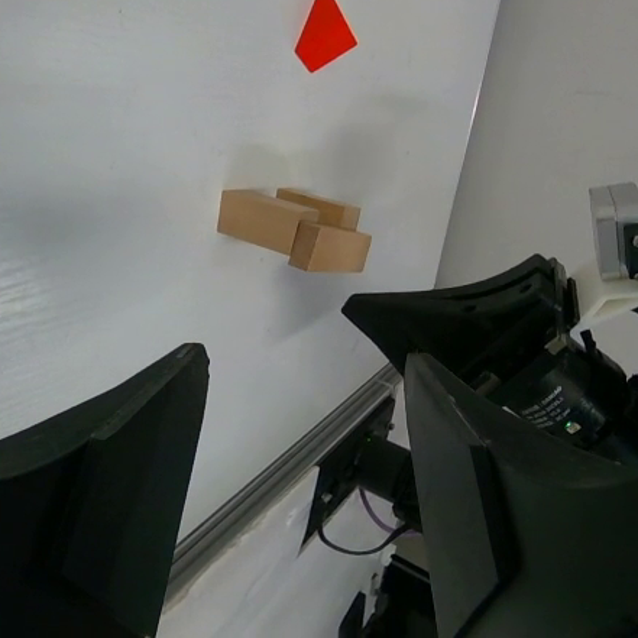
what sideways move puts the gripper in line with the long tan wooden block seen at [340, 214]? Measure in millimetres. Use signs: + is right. +14
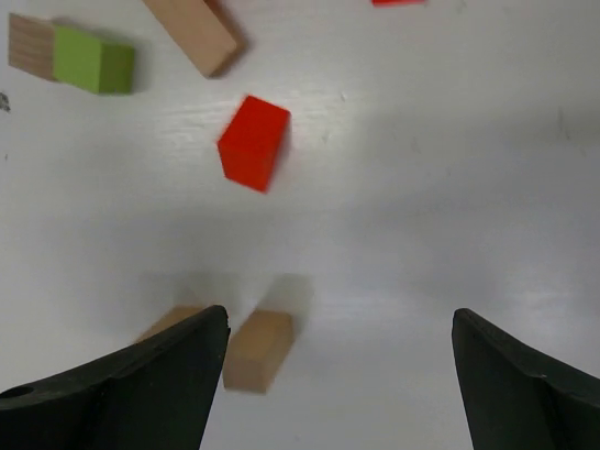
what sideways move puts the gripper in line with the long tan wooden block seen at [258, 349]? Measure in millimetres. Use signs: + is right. -46
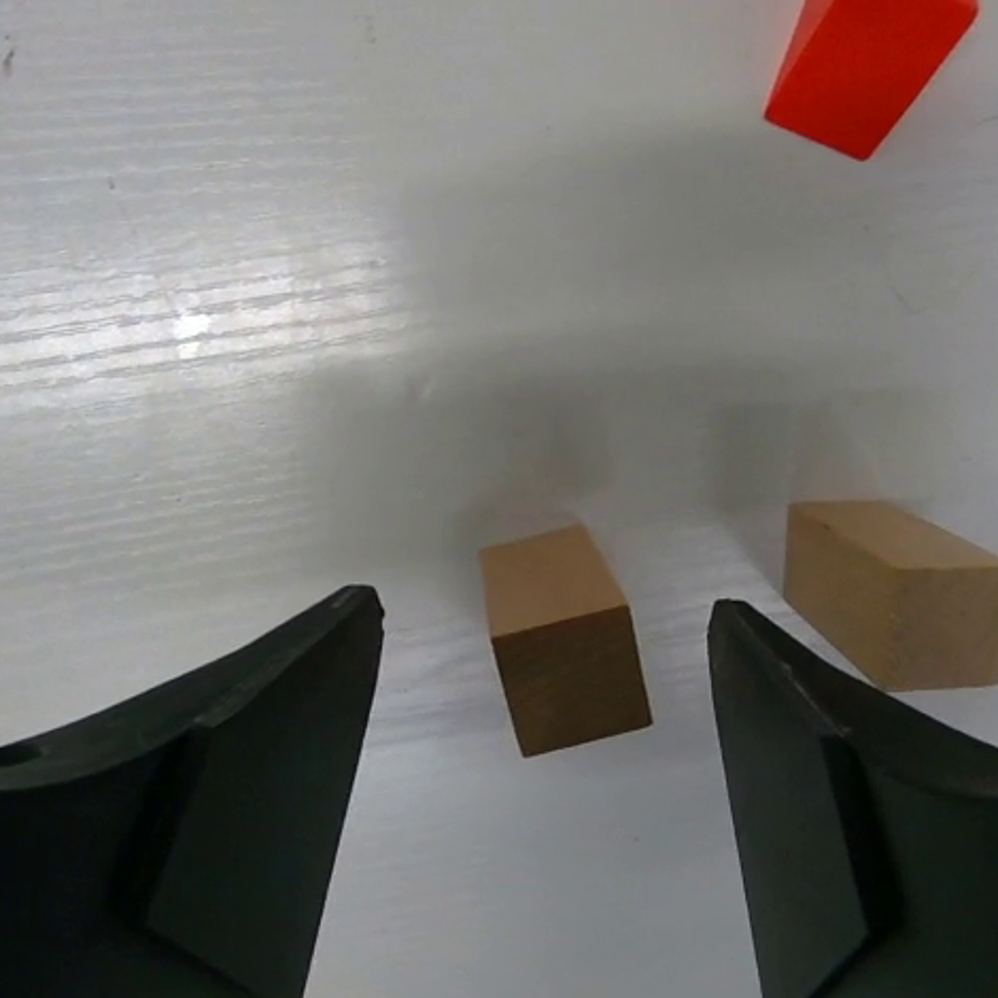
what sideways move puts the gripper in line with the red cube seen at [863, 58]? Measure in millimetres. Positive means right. +61
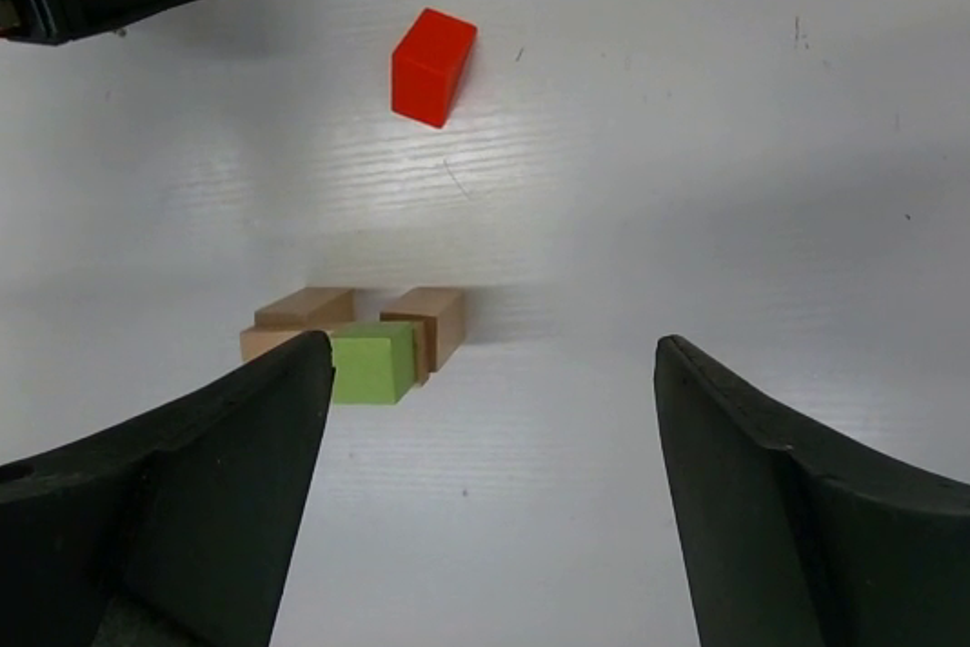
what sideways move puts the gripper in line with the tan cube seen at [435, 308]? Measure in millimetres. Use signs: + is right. -29
